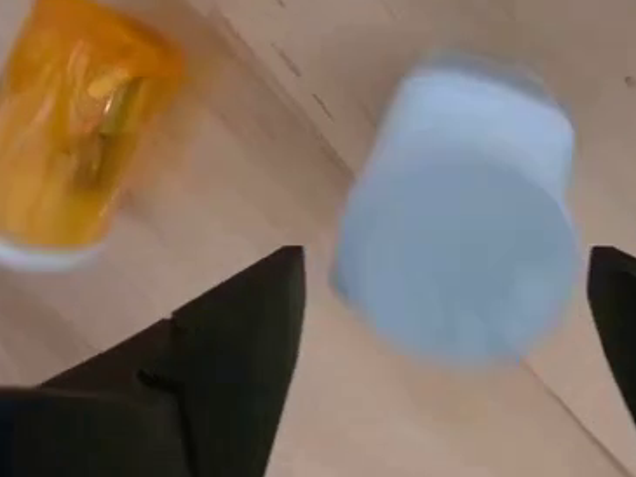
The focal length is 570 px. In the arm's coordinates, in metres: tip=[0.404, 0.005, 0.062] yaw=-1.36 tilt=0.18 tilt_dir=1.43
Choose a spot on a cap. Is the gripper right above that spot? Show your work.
Cap: pixel (453, 246)
Spot straight below the gripper: (454, 267)
Gap right in the image ≈ 0.000 m
Gap up in the image ≈ 0.011 m
Image right, in the arm's axes = (cos(yaw), sin(yaw)) = (cos(-1.36), sin(-1.36)) = (0.209, -0.978)
Image up, in the arm's axes = (-sin(yaw), cos(yaw)) = (0.978, 0.209)
Move = gap right × image right + gap up × image up = 0.000 × (0.209, -0.978) + 0.011 × (0.978, 0.209) = (0.011, 0.002) m
Target = tip + move = (0.404, 0.005) + (0.011, 0.002) = (0.415, 0.007) m
Distance to move = √(0.011² + 0.002²) = 0.011 m
Lined up (within 0.02 m)? 0.011 < 0.02, so yes
